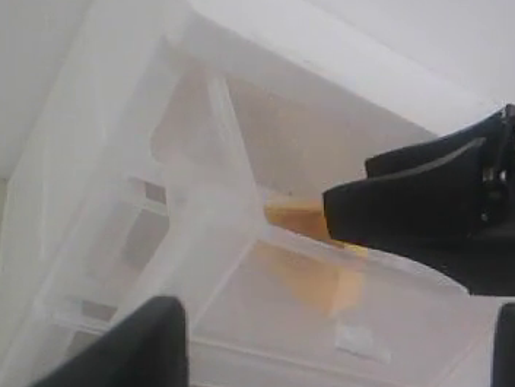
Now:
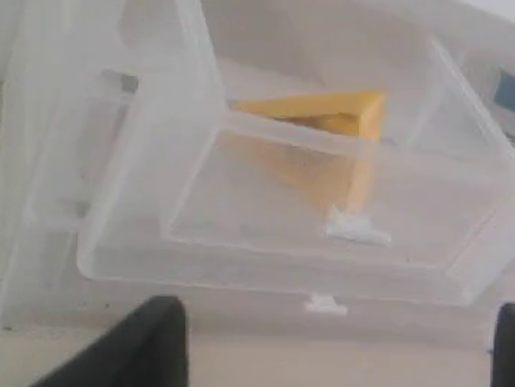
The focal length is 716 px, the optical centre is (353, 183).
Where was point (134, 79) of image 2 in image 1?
[159, 188]
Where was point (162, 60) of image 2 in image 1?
[186, 173]
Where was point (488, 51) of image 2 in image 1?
hidden
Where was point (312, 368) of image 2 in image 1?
out of view
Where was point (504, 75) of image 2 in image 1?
hidden
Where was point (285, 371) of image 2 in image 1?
out of view
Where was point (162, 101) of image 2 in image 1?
[207, 207]
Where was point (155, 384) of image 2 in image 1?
on the gripper
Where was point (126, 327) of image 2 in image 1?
on the gripper
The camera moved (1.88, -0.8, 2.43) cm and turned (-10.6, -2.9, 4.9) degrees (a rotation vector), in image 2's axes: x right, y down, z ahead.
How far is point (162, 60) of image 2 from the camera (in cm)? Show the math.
Match in image 1: (186, 173)
Lens distortion: small
With the camera's turn undone = (186, 173) rotated by (10.6, 2.9, -4.9) degrees = (215, 53)
Shift in x = 215 - 162 = 53 px
Pixels from centre = 215 - 353 = -138 px
Depth = (focal length * move right - pixels from centre * move ahead) / shift = (716 * 1.88 - (-138) * 2.43) / 53 = (1346.08 - (-335.34)) / 53 = 1681.42 / 53 = 31.7 cm
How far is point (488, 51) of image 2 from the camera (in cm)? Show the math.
Match in image 1: hidden, so can't triangulate
Depth ~ 36.5 cm
